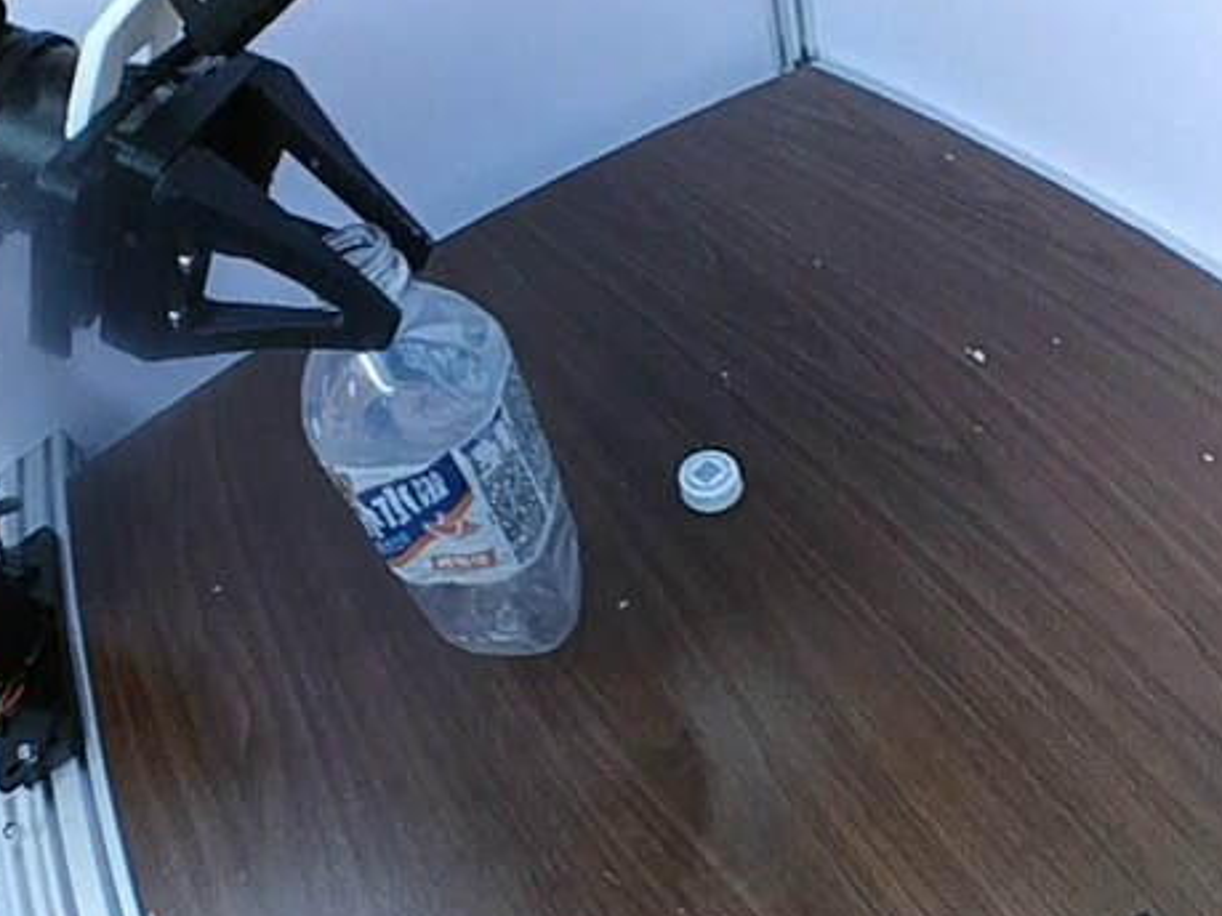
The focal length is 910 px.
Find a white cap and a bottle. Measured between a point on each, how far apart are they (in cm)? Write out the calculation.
White cap: pixel (712, 477), depth: about 45.0 cm
Bottle: pixel (427, 438), depth: about 27.5 cm
Offset in the image plane: about 9.2 cm
Depth offset = 45.0 - 27.5 = 17.5 cm
Distance = sqrt(offset in the image plane^2 + depth offset^2) = sqrt(9.2^2 + 17.5^2) = 19.8 cm
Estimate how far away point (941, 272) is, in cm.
52.6
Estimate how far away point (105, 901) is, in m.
0.356
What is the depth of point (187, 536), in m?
0.497
